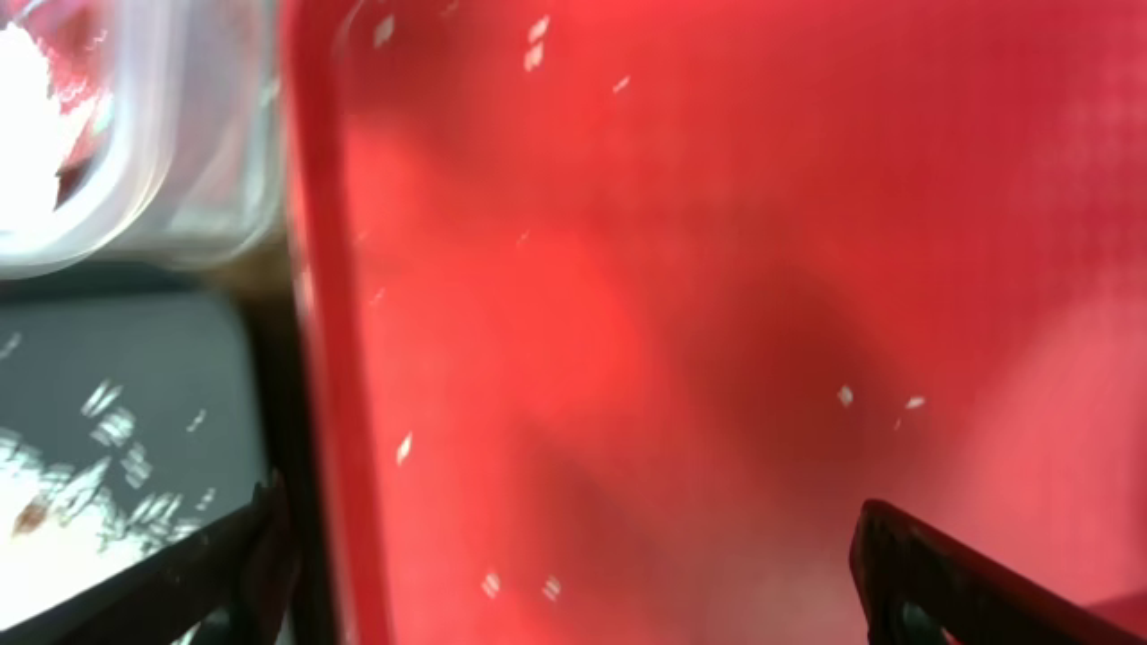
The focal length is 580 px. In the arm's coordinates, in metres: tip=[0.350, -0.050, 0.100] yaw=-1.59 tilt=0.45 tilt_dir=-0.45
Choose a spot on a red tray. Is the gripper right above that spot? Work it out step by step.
Red tray: pixel (687, 223)
Going straight down, the gripper lands at: (508, 405)
Error right in the picture ≈ 0.065 m
Error up in the picture ≈ 0.065 m
Picture right, in the arm's axes = (cos(yaw), sin(yaw)) = (cos(-1.59), sin(-1.59)) = (-0.019, -1.000)
Picture up, in the arm's axes = (-sin(yaw), cos(yaw)) = (1.000, -0.019)
Move = error right * picture right + error up * picture up = 0.065 * (-0.019, -1.000) + 0.065 * (1.000, -0.019) = (0.064, -0.066) m
Target = tip + move = (0.350, -0.050) + (0.064, -0.066) = (0.414, -0.116) m
Distance to move = sqrt(0.064^2 + (-0.066)^2) = 0.092 m
Lined up (within 0.02 m)? 0.092 >= 0.02, so no
